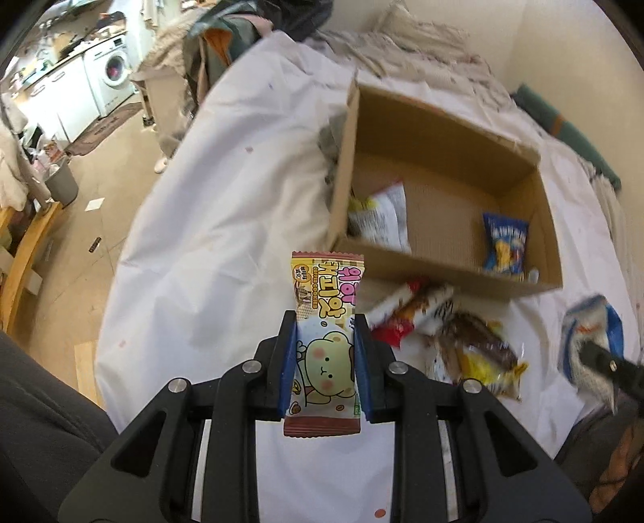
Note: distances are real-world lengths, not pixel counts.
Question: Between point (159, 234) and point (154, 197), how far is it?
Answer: about 2.1 inches

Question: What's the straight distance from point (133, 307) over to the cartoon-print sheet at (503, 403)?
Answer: no cartoon-print sheet in this image

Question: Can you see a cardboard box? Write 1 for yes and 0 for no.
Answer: 1

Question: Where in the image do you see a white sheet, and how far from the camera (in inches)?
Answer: (226, 225), 10.5 inches

